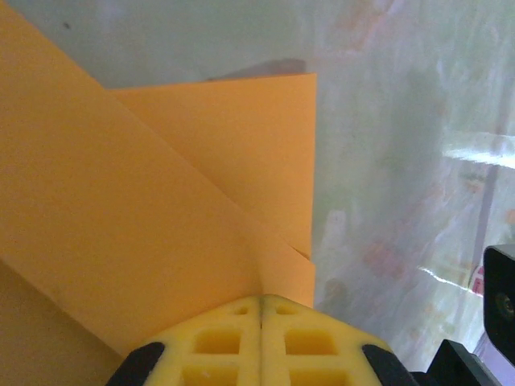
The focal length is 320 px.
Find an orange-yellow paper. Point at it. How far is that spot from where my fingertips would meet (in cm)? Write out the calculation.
Where the fingertips would meet: at (261, 291), depth ≈ 9.5 cm
Orange-yellow paper: at (115, 227), depth ≈ 5.7 cm
Forward = object depth − fingertip depth = 5.7 − 9.5 = -3.8 cm
Right of the fingertips ≈ -2.7 cm
Down from the fingertips ≈ -2.4 cm
Distance = √(forward² + right² + down²) = √((-3.8)² + (-2.7)² + (-2.4)²) = 5.2 cm
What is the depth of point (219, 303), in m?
0.08
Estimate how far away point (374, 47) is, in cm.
10.1
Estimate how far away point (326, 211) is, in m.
0.11
